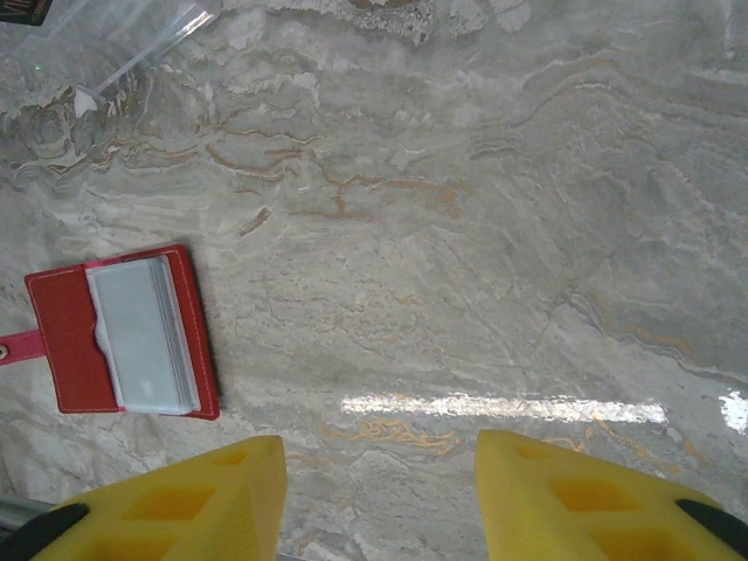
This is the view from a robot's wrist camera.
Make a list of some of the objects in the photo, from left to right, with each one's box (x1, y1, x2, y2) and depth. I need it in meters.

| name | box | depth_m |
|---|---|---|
| clear plastic bag | [0, 0, 221, 99] | 0.266 |
| red card holder wallet | [0, 244, 220, 420] | 0.313 |

